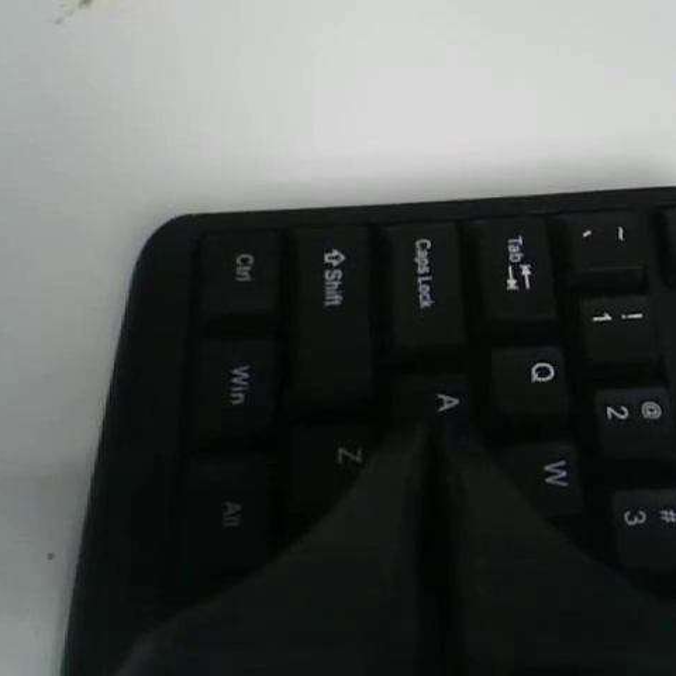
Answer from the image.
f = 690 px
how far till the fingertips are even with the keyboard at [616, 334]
approx. 0.03 meters
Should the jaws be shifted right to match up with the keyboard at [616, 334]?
yes
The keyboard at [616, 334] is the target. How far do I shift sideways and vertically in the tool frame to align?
right by 0.04 meters; up by 0.02 meters
